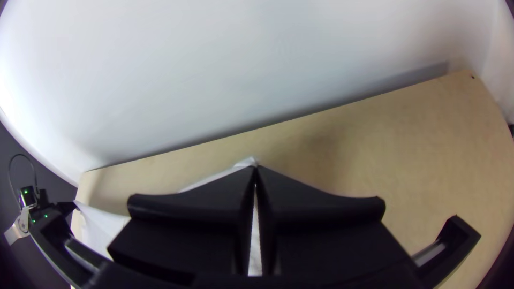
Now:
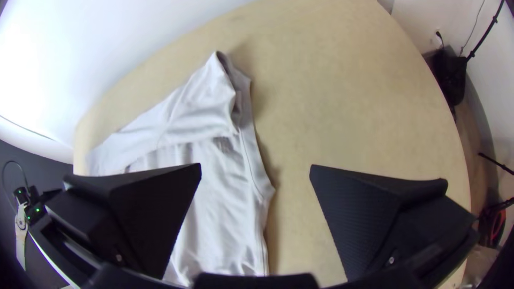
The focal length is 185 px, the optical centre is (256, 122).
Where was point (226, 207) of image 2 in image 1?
out of view
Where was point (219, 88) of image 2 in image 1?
out of view
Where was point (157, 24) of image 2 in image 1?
[167, 107]
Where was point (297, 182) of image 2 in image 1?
out of view
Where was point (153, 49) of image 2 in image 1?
[165, 138]
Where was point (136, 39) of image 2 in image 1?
[137, 120]
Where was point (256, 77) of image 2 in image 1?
out of view
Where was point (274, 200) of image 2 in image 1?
out of view
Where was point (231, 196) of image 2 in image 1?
out of view
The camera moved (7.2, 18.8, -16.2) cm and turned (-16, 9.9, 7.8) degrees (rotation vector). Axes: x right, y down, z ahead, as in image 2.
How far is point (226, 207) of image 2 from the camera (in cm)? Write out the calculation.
Same point in image 1: out of view, so can't triangulate
Depth ≈ 25.3 cm
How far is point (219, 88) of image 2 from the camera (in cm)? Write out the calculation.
Same point in image 1: out of view, so can't triangulate
Depth ≈ 28.3 cm
